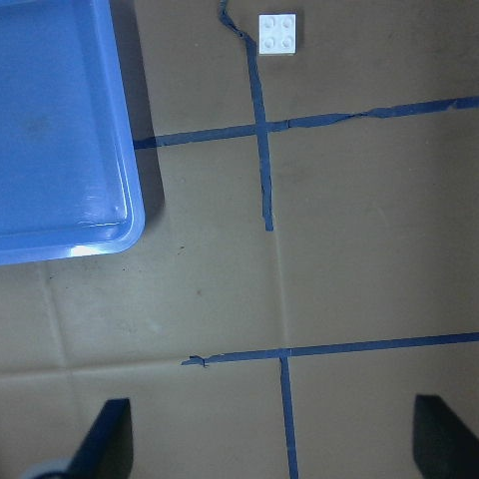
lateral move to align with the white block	right: 2.3 centimeters
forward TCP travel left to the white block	26.5 centimeters
